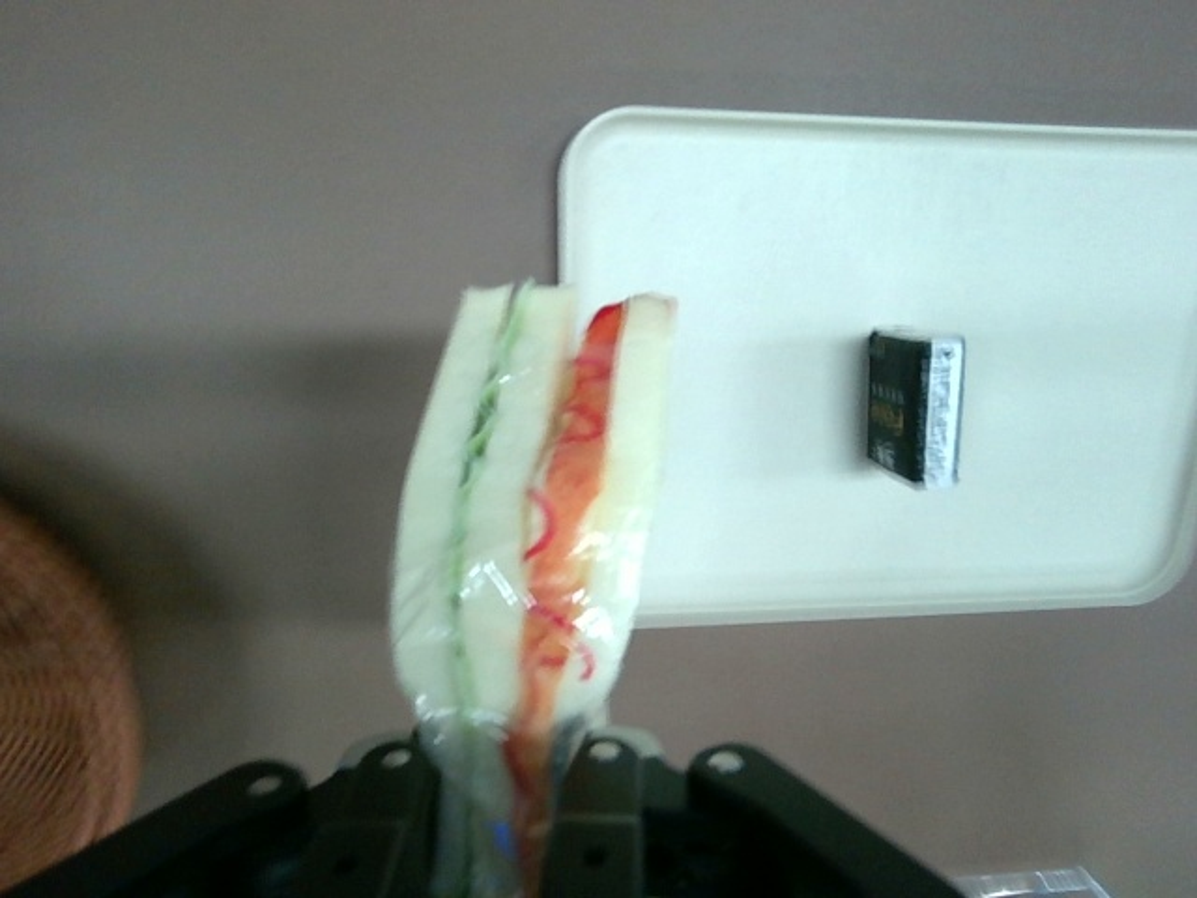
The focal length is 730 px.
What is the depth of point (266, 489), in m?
0.381
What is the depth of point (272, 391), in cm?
36.9
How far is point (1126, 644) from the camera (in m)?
0.462
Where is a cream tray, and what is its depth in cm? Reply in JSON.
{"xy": [749, 281], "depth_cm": 38.0}
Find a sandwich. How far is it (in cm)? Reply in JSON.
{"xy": [533, 560], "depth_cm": 12.9}
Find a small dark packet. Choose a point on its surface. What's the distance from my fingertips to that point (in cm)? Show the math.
Where the fingertips would meet: at (549, 691), depth ≈ 16.3 cm
Small dark packet: at (915, 405), depth ≈ 34.9 cm
Forward = object depth - fingertip depth = 34.9 - 16.3 = 18.6 cm
Right of the fingertips ≈ 16.3 cm
Down from the fingertips ≈ -7.8 cm
Distance = sqrt(forward^2 + right^2 + down^2) = sqrt(18.6^2 + 16.3^2 + (-7.8)^2) = 25.9 cm
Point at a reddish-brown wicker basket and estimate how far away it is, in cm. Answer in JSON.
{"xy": [58, 723], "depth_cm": 37.6}
